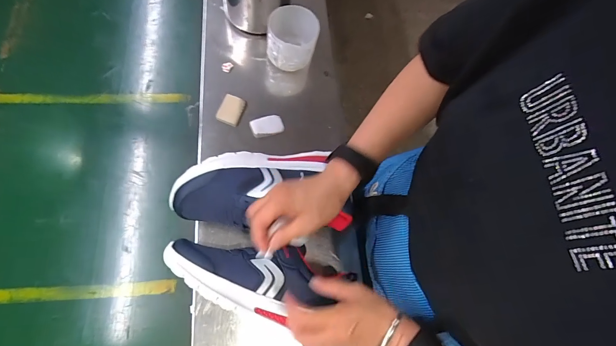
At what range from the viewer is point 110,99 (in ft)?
1.88

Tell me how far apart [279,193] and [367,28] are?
4.894 ft

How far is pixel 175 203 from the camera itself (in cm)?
43.9

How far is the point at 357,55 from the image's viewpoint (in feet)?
5.01

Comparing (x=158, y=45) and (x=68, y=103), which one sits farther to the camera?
(x=158, y=45)

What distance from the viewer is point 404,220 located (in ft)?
1.30

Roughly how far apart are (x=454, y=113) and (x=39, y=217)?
0.62 metres

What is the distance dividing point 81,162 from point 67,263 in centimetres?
16.8

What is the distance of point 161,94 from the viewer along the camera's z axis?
58.8 cm

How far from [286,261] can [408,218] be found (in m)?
0.17

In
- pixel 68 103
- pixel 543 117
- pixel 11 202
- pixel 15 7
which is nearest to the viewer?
pixel 543 117

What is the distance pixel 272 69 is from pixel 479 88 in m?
0.43

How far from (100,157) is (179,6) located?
15.35 inches

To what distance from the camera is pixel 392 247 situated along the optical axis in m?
0.43

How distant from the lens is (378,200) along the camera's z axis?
488 millimetres

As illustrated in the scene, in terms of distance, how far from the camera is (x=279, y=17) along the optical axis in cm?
56.6

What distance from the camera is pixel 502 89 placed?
25.6cm

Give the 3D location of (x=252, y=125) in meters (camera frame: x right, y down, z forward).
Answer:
(-0.103, -0.088, 0.565)

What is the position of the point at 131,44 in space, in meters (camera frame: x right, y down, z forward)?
(-0.375, -0.271, 0.627)

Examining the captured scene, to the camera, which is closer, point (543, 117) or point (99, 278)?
point (543, 117)

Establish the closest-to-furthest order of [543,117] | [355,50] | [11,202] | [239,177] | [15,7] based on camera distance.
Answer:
[543,117], [239,177], [11,202], [15,7], [355,50]

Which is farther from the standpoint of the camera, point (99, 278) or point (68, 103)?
point (68, 103)

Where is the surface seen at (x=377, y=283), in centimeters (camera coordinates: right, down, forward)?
(9.8, 15.8, 45.8)
